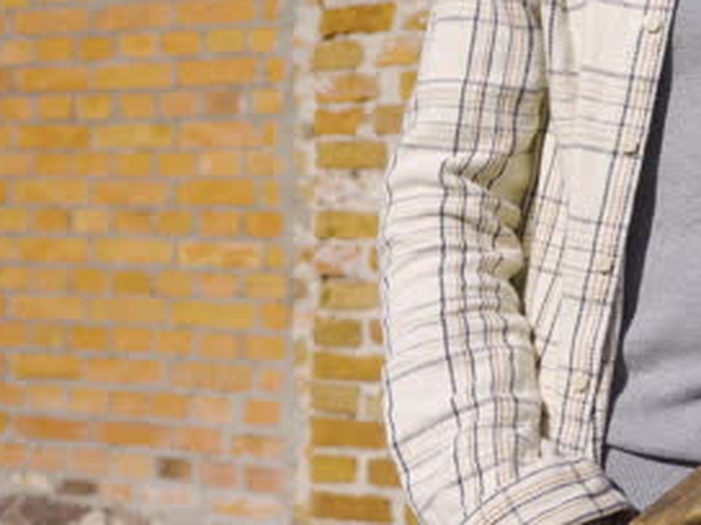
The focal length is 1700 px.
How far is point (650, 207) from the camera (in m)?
2.686
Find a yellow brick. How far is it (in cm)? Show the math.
Pixel: (212, 315)
Edges: (173, 312), (253, 317)
Size in the image = √((253 - 173)² + (317 - 312)²) = 80 px
Actual size ≈ 22.9 cm
Depth = focal length · actual size / size in the image = 1700 · 22.9 / 80 = 486.6 cm
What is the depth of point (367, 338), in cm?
427.0
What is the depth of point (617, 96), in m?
2.652
